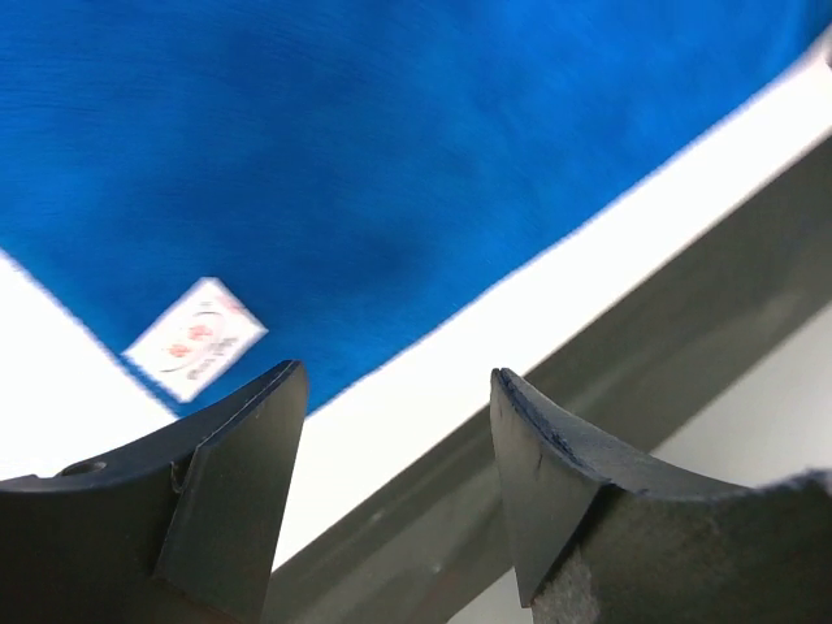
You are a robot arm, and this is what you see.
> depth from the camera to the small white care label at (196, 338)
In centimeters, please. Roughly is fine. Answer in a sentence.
The image puts the small white care label at (196, 338) at a depth of 17cm.
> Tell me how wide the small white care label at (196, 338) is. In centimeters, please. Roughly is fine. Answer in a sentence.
To fit around the small white care label at (196, 338), the fingers should spread 4cm.
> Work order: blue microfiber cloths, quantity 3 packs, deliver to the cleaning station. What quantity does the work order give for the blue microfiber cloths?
3 packs
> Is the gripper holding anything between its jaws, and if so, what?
Nothing, the jaws are open.
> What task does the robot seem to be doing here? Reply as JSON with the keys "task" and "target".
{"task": "reaching toward an item, perhaps to pick it up or move it", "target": "blue item that looks like cloth"}
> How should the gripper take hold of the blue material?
Pinch it gently near an edge and lift slowly so it doesn't snag or slip.
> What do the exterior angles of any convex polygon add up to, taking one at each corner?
They always add up to 360 degrees.
